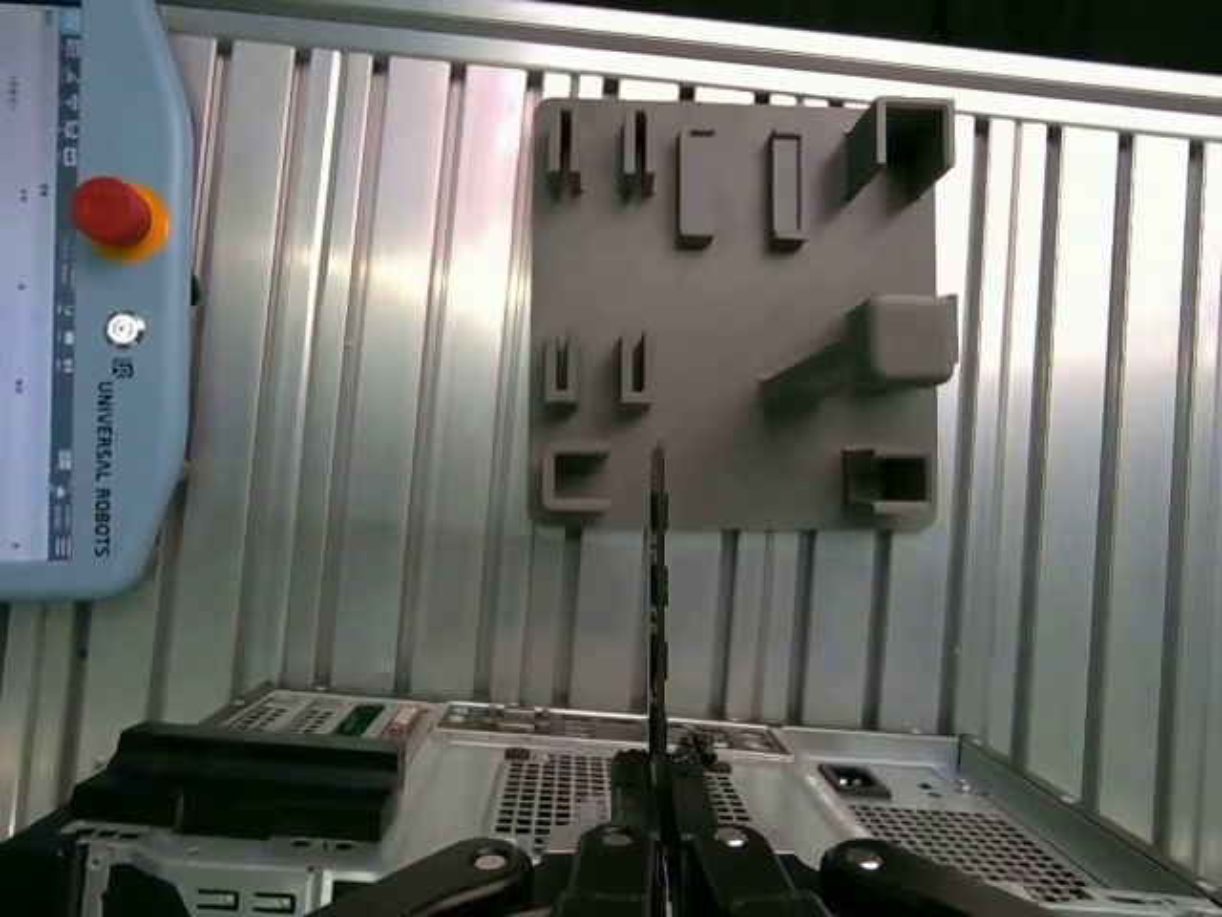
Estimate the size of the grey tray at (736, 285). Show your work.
True size: about 21.6 cm
Opposite edges: (742, 106), (742, 530)
Size in the image = 530 - 106 = 424 px
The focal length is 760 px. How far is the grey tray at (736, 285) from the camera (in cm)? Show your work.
Depth = focal length * true size / size in the image = 760 * 21.6 / 424 = 38.7 cm
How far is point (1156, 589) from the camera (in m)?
0.39
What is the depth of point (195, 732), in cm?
24.3
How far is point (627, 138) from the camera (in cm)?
35.7
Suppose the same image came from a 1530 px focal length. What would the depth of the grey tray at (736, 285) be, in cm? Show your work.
Depth = focal length * true size / size in the image = 1530 * 21.6 / 424 = 77.9 cm
